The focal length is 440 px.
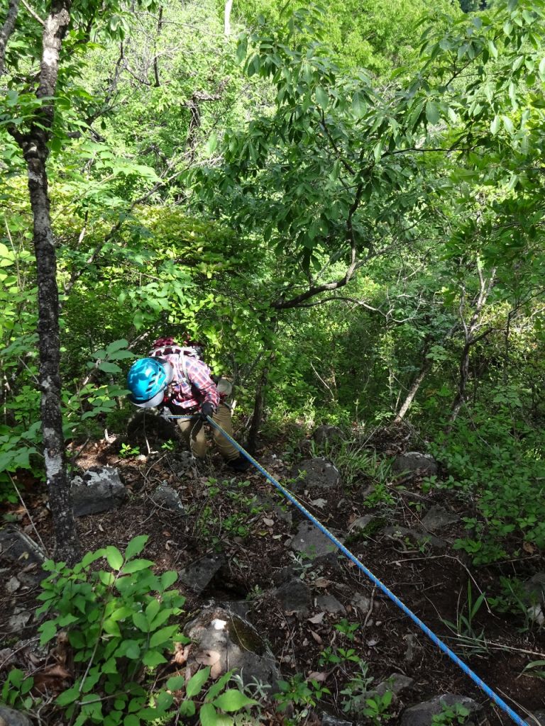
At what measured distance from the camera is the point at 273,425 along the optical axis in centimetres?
625

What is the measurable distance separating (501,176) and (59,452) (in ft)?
10.1

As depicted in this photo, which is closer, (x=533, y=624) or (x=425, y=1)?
(x=533, y=624)

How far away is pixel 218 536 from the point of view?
3.71m

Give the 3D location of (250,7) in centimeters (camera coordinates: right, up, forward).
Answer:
(-90, 1472, 1802)

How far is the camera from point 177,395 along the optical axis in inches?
181

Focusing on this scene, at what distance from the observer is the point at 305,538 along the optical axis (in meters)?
3.82

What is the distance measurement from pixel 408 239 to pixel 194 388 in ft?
9.47

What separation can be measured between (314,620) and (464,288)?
4088 millimetres

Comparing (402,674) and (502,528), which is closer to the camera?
(402,674)

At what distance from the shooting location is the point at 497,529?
3326 millimetres

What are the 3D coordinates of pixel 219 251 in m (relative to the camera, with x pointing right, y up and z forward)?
(-0.55, 1.17, 4.56)

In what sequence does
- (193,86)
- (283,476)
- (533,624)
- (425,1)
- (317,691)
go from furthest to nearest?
(425,1), (193,86), (283,476), (533,624), (317,691)

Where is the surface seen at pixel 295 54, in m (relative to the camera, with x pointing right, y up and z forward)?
(0.15, 2.06, 2.91)

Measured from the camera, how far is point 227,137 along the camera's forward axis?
372cm

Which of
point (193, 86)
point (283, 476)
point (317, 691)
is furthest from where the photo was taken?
point (193, 86)

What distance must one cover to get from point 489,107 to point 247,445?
169 inches

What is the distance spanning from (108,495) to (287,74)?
12.2ft

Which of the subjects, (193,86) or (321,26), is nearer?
(321,26)

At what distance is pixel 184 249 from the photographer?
4.33 metres

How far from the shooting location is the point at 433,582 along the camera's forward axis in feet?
11.0

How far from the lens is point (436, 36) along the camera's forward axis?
2.69 meters

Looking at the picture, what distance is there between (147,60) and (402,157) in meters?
9.86
